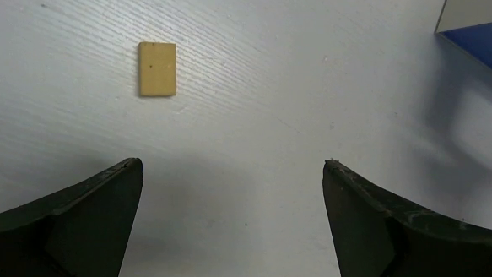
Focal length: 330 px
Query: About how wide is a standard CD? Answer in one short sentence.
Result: A standard CD is about 12 centimetres across.
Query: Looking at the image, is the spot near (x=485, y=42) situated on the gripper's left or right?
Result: Right.
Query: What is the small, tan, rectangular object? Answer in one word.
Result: Block
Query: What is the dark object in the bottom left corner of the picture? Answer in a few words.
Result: A black gripper finger
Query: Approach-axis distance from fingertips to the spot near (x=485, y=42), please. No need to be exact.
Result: Around 161 mm.
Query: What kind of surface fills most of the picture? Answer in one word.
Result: Tabletop
